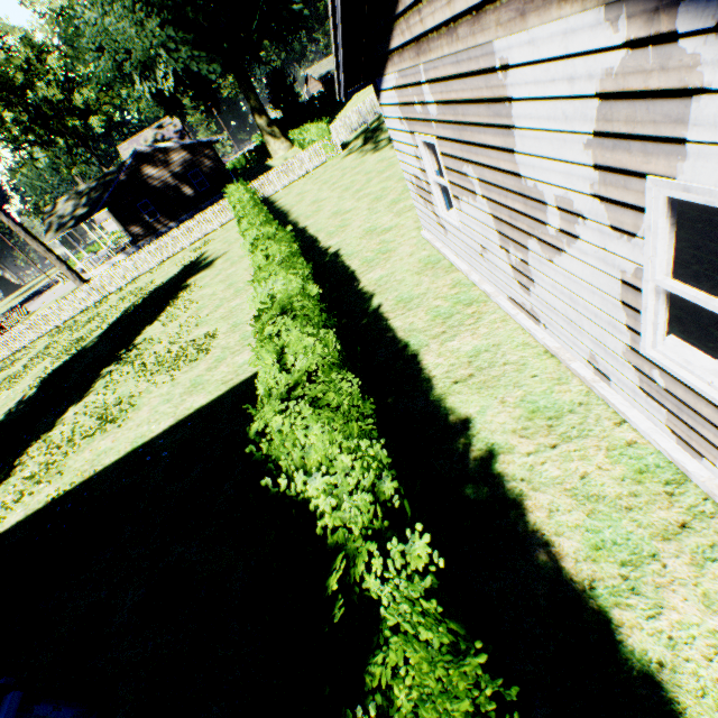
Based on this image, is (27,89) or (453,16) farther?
(27,89)

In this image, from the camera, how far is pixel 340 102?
5275cm

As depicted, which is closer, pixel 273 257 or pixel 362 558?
pixel 362 558

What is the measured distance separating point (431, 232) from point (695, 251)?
4.99m

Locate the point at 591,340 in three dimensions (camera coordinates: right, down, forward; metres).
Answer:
(2.56, -0.20, 3.95)

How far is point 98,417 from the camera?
10219mm

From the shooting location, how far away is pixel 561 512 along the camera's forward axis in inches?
140

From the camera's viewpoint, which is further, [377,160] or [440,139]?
[377,160]

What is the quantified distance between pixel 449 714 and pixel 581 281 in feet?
11.8

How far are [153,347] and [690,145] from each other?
14.2 meters

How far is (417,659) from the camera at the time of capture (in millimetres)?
1893

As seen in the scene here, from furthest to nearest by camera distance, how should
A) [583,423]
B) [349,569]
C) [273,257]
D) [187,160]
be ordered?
[187,160] > [273,257] > [583,423] > [349,569]

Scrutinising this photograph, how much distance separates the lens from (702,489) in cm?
313

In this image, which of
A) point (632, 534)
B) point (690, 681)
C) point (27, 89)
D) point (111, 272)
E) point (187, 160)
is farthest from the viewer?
point (27, 89)

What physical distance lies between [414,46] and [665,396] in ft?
16.6

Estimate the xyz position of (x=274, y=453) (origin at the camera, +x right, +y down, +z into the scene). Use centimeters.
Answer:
(-77, 86, 326)

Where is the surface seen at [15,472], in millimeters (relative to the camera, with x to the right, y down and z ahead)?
(-9593, 3177, 10016)

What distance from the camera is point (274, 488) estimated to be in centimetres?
290

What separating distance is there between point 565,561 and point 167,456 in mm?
7111

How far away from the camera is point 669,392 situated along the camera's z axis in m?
3.12

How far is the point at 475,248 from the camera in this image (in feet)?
20.4

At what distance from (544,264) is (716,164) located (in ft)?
7.46

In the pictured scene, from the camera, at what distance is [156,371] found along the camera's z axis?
1081 cm
